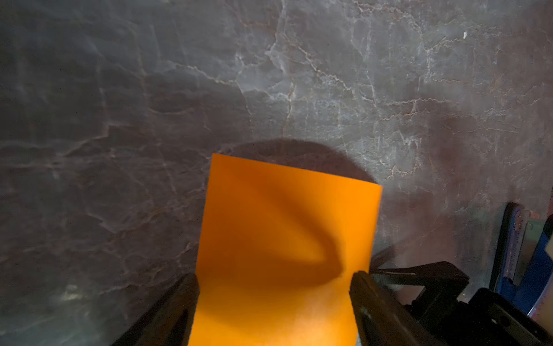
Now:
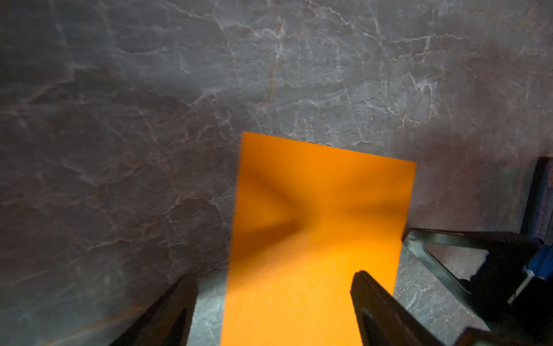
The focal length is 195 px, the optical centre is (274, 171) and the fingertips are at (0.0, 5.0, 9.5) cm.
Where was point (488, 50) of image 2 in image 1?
[464, 111]
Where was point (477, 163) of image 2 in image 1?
[455, 209]
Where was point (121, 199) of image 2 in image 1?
[136, 244]
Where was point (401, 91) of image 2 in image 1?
[392, 146]
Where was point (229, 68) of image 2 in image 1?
[246, 126]
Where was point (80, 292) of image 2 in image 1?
[85, 338]
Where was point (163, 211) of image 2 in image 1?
[174, 256]
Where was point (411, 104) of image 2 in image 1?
[399, 157]
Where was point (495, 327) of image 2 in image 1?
out of view
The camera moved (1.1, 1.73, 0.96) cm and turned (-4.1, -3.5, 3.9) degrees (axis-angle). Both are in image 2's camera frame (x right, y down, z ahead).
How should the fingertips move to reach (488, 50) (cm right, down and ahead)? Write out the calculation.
In image 1: (464, 111)
Lens distortion: small, but non-square pixels can throw off triangulation
Depth by eye ≈ 18.1 cm
Right of the camera ≈ 20.1 cm
Down from the camera ≈ -10.6 cm
Offset = (right, down, depth) − fingertips = (20.1, -10.6, 18.1) − (0.0, 5.0, 9.5) = (20.1, -15.6, 8.6) cm
Is that point where the fingertips would close? no
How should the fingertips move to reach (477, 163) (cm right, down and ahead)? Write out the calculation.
In image 1: (455, 209)
Lens distortion: small, but non-square pixels can throw off triangulation
Depth by eye ≈ 19.8 cm
Right of the camera ≈ 20.8 cm
Down from the camera ≈ -0.7 cm
Offset = (right, down, depth) − fingertips = (20.8, -0.7, 19.8) − (0.0, 5.0, 9.5) = (20.8, -5.7, 10.3) cm
Is that point where the fingertips would close? no
